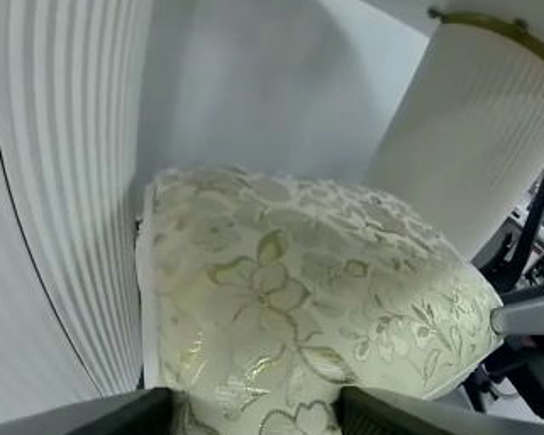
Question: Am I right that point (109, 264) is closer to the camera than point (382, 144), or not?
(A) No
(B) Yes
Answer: (B)

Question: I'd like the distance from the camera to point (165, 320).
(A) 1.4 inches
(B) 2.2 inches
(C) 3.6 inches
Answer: (C)

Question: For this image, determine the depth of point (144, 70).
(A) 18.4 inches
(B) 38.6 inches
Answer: (A)

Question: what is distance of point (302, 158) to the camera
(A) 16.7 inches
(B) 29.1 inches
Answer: (B)

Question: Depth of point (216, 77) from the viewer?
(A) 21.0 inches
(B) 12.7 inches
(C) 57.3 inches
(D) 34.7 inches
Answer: (A)

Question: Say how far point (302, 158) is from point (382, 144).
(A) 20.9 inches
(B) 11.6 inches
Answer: (B)

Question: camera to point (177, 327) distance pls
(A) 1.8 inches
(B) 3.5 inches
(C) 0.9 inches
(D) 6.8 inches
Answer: (B)

